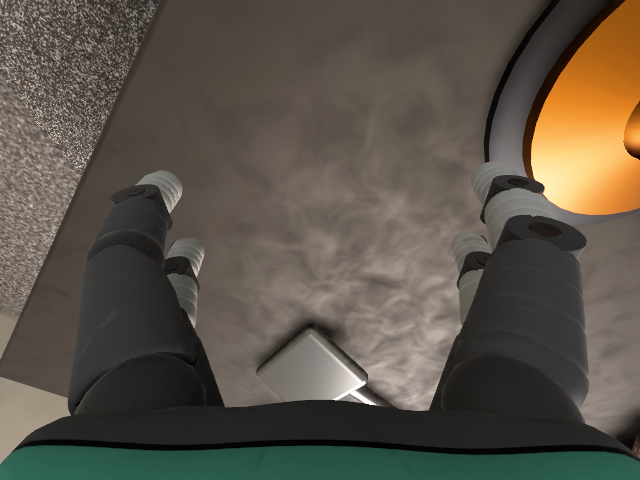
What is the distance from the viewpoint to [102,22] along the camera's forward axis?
2.855 feet

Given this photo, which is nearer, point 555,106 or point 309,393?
point 555,106

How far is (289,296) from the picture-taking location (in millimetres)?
458

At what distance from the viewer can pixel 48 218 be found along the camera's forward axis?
1.298 metres

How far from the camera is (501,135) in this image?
28.8 cm

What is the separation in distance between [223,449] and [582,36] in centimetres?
36.5

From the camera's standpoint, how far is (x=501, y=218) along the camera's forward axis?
8.4cm

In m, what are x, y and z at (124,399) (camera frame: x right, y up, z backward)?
(-0.029, -0.023, -0.040)

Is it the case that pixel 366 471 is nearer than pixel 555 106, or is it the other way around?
pixel 366 471

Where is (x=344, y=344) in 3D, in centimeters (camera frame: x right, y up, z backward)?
(4.8, -20.5, -53.3)

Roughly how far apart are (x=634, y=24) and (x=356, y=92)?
22.3 centimetres

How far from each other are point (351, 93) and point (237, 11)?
12.6 centimetres

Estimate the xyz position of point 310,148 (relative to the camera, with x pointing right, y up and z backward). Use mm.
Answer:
(-11, 106, -316)

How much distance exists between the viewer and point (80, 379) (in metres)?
0.043

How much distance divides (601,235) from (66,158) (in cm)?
165.7

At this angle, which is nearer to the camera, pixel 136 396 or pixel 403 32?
pixel 136 396

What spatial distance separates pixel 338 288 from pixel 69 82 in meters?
1.237

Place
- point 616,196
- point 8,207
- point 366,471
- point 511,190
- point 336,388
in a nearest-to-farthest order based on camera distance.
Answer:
point 366,471
point 511,190
point 616,196
point 336,388
point 8,207

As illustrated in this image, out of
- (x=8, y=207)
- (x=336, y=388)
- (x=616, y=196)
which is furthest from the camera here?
(x=8, y=207)

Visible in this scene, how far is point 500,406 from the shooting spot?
0.038 m

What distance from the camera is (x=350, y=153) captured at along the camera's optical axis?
0.319 m

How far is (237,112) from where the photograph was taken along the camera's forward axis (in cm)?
29.5

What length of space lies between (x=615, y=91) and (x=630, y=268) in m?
0.322
